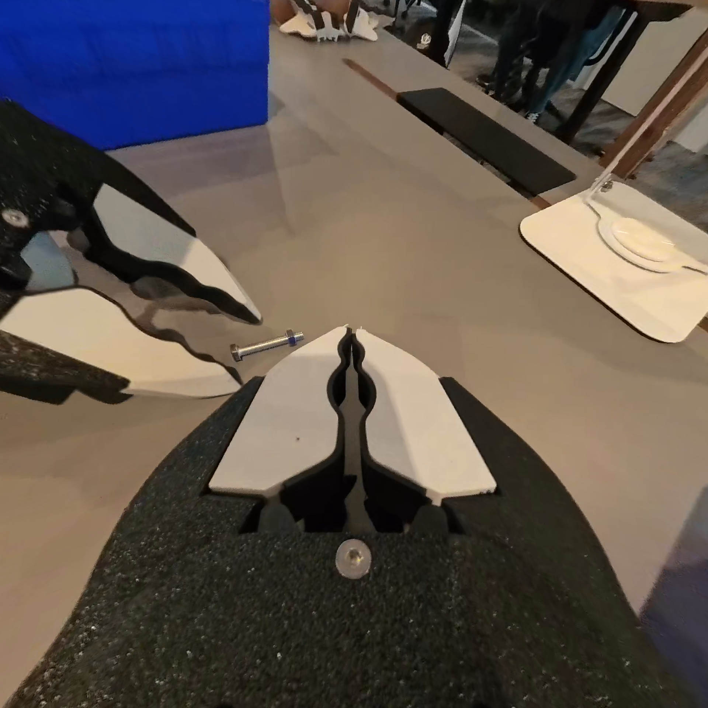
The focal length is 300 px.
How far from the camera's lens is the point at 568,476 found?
175 millimetres

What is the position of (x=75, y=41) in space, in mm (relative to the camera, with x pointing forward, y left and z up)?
(205, 193, 216)

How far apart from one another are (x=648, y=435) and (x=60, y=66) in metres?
0.478

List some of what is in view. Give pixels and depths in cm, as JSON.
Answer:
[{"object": "black mat", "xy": [486, 138], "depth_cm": 39.1}, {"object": "blue bin", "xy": [134, 69], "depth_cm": 23.3}, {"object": "bolt", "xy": [264, 347], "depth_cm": 18.7}]

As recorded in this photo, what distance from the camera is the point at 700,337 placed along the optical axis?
254 millimetres

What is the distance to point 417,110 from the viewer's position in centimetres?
40.8

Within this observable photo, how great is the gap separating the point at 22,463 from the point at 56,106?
264mm

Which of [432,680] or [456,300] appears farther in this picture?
[456,300]

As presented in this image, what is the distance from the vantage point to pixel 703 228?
1.752m

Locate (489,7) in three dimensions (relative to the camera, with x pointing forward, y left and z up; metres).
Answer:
(3.197, -1.462, 3.729)

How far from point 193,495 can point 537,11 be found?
1.929 m

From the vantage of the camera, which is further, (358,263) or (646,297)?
(646,297)

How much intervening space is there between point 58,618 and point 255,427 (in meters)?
0.129

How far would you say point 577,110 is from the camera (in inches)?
56.52

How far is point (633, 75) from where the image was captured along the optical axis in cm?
247.5

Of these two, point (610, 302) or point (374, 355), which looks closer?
point (374, 355)

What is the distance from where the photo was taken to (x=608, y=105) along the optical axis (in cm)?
265.4

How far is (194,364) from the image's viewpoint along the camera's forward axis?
142mm
